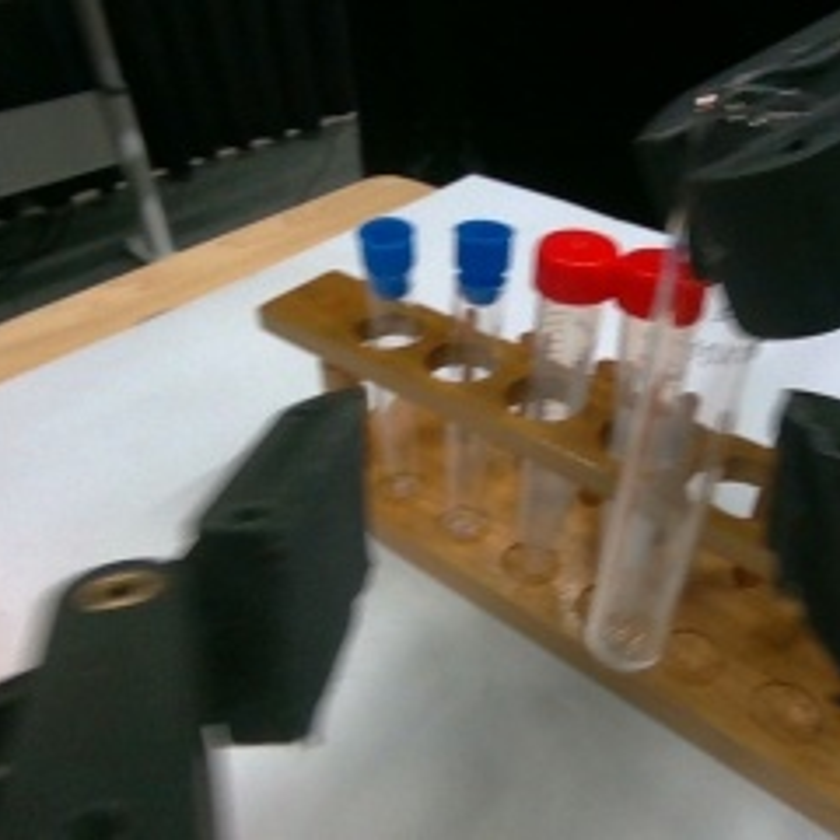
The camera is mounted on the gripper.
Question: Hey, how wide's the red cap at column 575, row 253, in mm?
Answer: roughly 17 millimetres

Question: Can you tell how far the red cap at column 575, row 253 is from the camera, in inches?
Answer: About 7.1 inches from the camera.

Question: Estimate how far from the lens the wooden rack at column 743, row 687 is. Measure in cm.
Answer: Roughly 22.1 centimetres.

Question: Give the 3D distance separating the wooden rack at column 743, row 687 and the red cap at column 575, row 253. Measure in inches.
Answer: The distance is about 5.3 inches.

